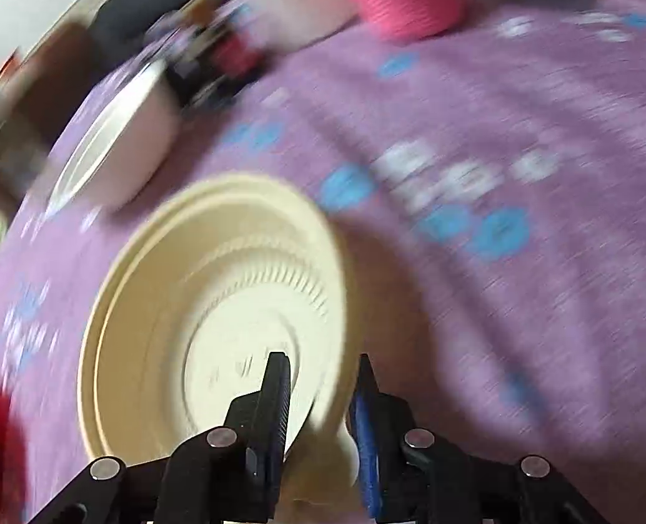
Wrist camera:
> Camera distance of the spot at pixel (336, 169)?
20.5 cm
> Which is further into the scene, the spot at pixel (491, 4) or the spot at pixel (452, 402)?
the spot at pixel (491, 4)
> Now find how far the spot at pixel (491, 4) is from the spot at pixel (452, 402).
27.9 cm
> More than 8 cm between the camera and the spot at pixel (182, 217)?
yes
